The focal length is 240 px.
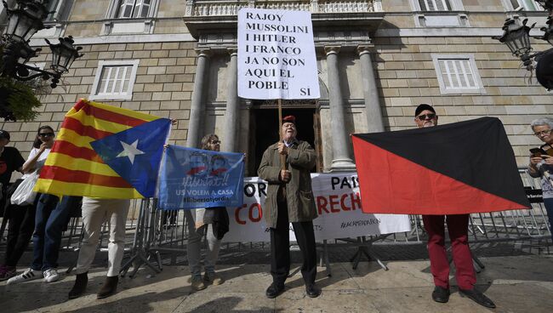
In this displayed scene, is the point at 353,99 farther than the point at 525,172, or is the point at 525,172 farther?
the point at 353,99

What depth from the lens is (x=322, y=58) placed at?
1055 centimetres

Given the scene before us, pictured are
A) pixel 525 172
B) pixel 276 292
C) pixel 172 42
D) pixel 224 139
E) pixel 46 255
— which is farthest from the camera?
pixel 172 42

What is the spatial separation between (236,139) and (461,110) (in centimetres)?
907

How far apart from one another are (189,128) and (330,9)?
7.93 m

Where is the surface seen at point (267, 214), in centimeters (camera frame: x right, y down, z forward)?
(-10, 67, 281)

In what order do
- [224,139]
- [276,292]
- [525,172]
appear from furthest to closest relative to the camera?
[224,139]
[525,172]
[276,292]

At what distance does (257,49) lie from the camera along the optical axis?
322 cm

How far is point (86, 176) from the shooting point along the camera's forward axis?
107 inches

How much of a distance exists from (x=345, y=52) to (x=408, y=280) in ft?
32.6

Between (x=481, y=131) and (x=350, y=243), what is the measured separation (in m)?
2.19

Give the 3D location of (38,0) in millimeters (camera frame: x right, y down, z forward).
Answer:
(-4308, -2828, 4438)

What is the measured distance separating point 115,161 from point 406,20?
13181mm

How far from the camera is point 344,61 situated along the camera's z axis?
1064cm

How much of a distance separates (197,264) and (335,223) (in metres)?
2.10

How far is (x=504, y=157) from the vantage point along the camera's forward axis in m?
2.68

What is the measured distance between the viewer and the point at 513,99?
10.1 metres

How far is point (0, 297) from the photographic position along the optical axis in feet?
8.70

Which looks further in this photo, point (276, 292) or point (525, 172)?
point (525, 172)

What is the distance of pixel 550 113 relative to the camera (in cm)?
987

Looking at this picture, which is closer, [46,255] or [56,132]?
[46,255]

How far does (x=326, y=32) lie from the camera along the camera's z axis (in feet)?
34.7

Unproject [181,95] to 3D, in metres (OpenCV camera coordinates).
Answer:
(-3.97, -2.55, 10.25)
